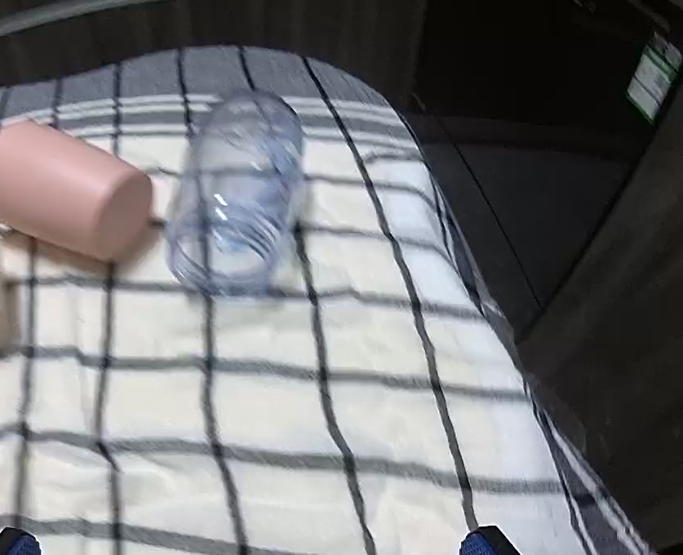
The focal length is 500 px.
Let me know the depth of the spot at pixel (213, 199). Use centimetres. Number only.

25.1

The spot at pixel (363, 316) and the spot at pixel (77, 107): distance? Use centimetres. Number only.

33.3

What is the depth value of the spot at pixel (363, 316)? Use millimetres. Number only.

281

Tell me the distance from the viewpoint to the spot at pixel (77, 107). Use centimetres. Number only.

40.3

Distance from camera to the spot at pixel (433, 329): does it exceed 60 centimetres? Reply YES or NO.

NO.

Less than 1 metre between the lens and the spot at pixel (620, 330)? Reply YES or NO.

YES.

